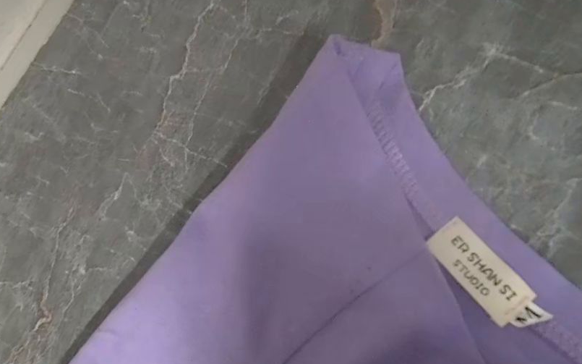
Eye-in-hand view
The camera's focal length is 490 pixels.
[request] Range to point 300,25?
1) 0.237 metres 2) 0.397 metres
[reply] 1)
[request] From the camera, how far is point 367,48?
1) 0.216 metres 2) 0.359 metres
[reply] 1)
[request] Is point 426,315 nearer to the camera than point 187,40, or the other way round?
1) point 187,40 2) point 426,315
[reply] 2)
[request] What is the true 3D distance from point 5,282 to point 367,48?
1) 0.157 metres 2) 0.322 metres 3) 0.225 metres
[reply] 3)
